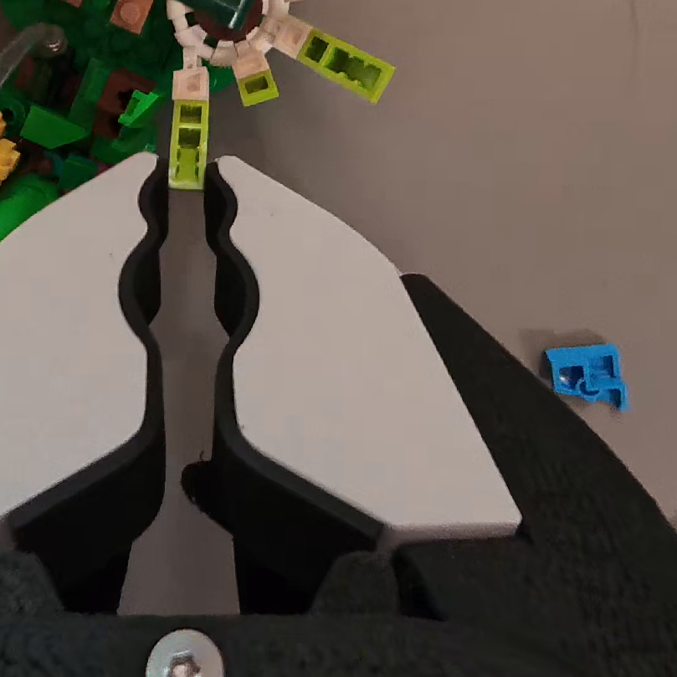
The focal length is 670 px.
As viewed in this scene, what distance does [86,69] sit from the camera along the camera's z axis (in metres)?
0.137

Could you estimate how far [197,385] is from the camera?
19.0 cm

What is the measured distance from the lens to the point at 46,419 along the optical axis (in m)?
0.072

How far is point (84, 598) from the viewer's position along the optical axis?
197mm

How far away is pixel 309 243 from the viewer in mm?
101

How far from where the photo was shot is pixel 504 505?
0.247 ft

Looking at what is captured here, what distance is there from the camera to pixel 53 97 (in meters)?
0.141

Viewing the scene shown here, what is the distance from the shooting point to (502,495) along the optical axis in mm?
76
